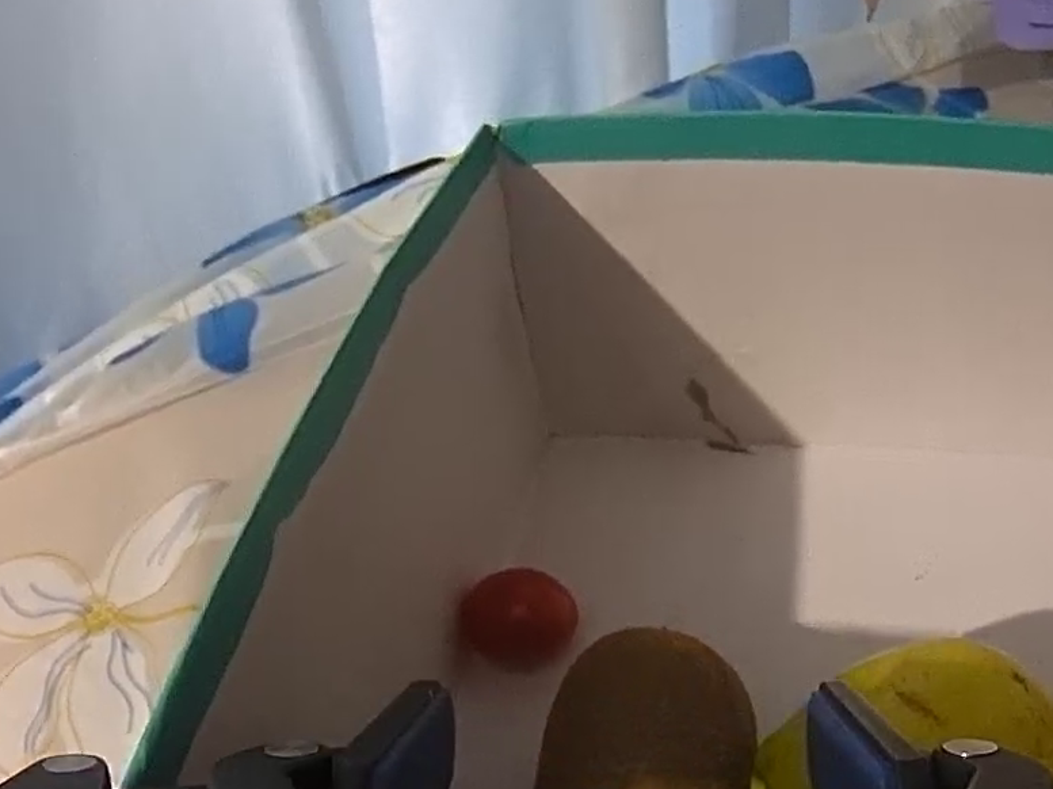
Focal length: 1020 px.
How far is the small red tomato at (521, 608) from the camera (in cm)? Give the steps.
Actual size: about 2.5 cm
Opposite edges: (494, 663), (540, 571)
Size in the image = sqrt((540 - 494)^2 + (663 - 571)^2) = 103 px
Depth = focal length * actual size / size in the image = 1020 * 2.5 / 103 = 24.8 cm
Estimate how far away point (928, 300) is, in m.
0.255
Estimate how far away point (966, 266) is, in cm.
24.6
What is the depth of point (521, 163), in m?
0.245
